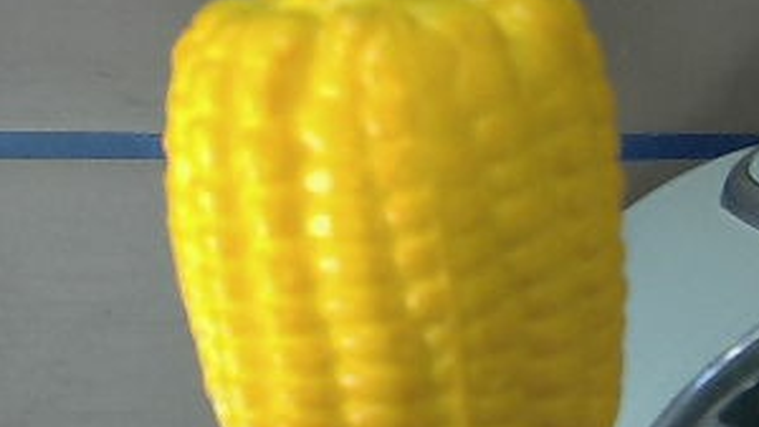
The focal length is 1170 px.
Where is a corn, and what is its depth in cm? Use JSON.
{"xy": [395, 178], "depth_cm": 11.2}
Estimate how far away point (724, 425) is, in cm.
41.0
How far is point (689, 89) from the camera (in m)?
0.430
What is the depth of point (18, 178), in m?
0.428
